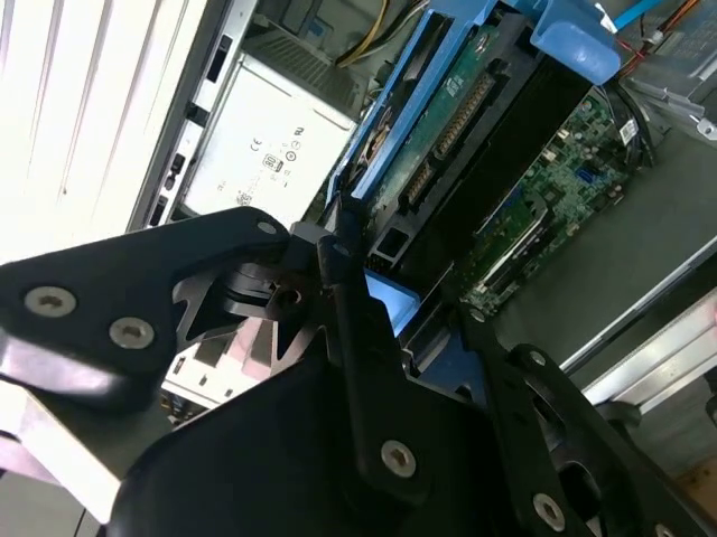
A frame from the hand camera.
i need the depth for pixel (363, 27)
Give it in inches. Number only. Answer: 14.7
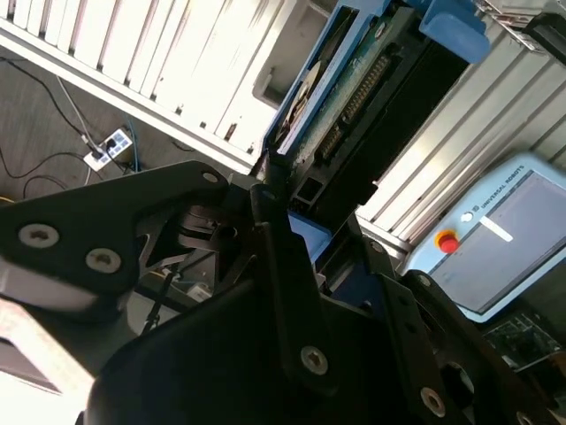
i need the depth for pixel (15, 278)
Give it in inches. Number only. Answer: 2.4
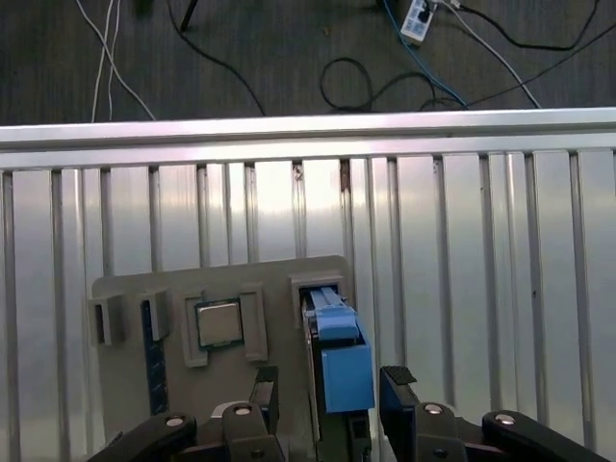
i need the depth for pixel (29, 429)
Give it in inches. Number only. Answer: 12.1
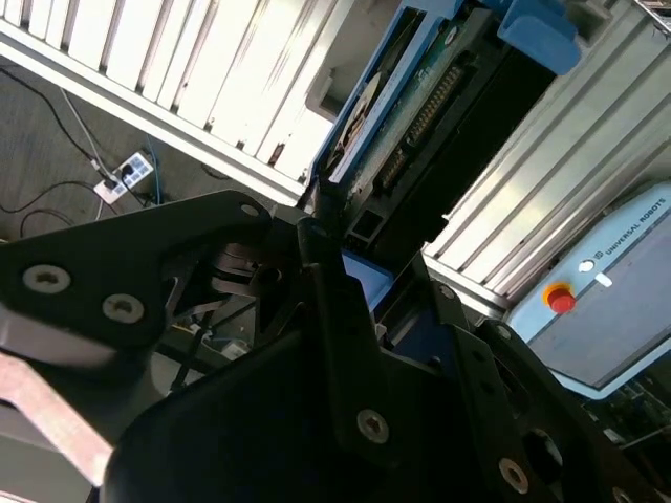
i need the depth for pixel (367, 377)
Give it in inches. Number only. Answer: 2.9
